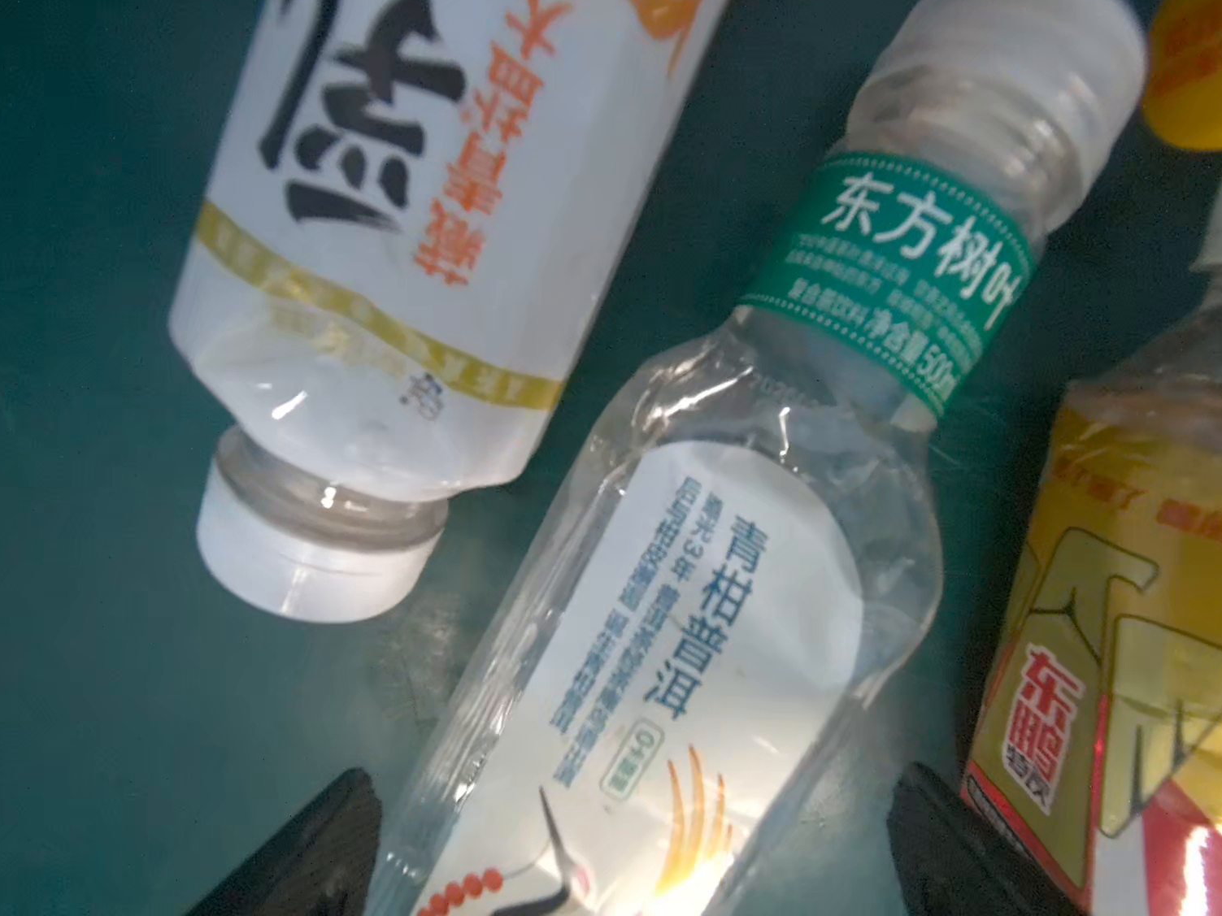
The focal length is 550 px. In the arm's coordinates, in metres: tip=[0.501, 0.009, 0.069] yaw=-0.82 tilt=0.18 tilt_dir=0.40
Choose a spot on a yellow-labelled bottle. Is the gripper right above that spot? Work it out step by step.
Yellow-labelled bottle: pixel (1213, 617)
Going straight down, the gripper lands at: (629, 772)
Offset right in the image ≈ 0.102 m
Offset up in the image ≈ 0.024 m
Image right, in the arm's axes = (cos(yaw), sin(yaw)) = (cos(-0.82), sin(-0.82)) = (0.682, -0.731)
Image up, in the arm's axes = (-sin(yaw), cos(yaw)) = (0.731, 0.682)
Move = offset right × image right + offset up × image up = 0.102 × (0.682, -0.731) + 0.024 × (0.731, 0.682) = (0.087, -0.058) m
Goal = tip + move = (0.501, 0.009) + (0.087, -0.058) = (0.588, -0.049) m
Length of the move = √(0.087² + (-0.058)²) = 0.105 m
Lined up (within 0.02 m)? 0.105 ≥ 0.02, so no
